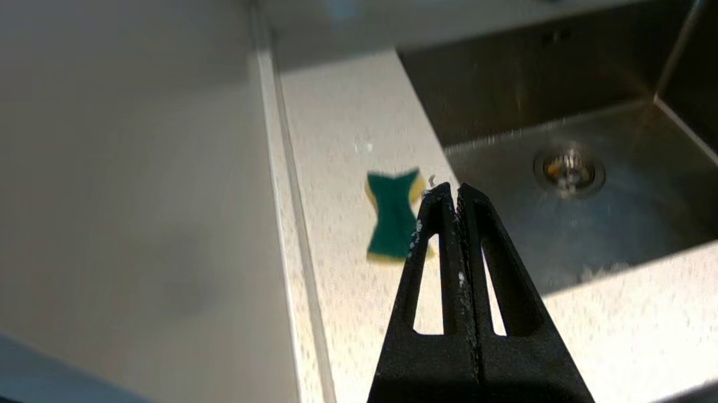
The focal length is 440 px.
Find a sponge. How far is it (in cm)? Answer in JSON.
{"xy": [391, 191], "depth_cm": 39.1}
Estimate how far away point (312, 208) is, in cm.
38.3
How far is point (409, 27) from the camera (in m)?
0.586
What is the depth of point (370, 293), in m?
0.340
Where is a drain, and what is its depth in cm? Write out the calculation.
Location: (567, 169)
Opposite edges: (544, 150), (593, 193)
Size in the image = sqrt((593 - 544)^2 + (193 - 150)^2) = 65 px
Physical size: about 10.8 cm
Distance from the camera = focal length * physical size / size in the image = 440 * 10.8 / 65 = 73.1 cm
